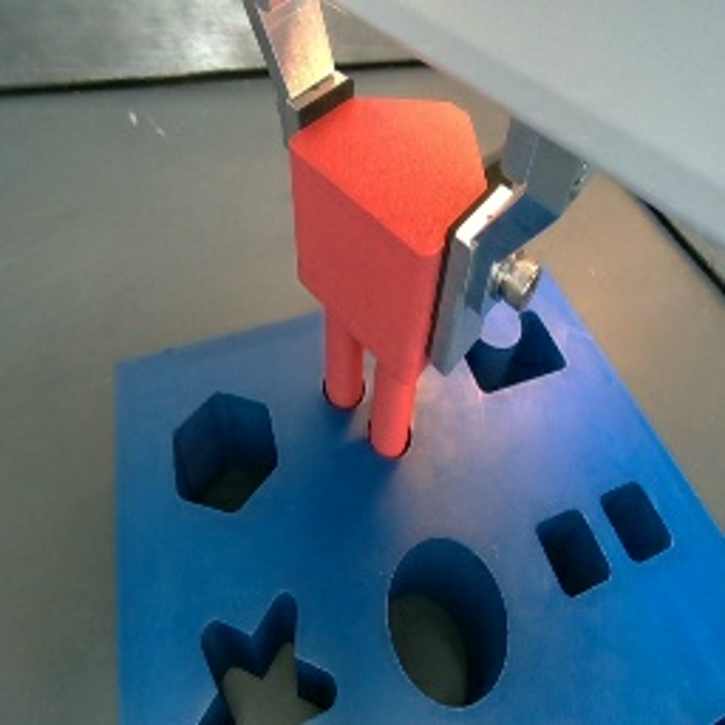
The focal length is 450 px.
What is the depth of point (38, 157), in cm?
33.5
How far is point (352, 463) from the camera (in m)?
0.180
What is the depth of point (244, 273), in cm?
29.7
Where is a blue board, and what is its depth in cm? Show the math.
Location: (579, 573)
Edge pixels: (117, 502), (698, 502)
Size in pixels = 698 - 117 = 581 px
True size ≈ 23.4 cm
Distance = focal length * true size / size in pixels = 450 * 23.4 / 581 = 18.1 cm
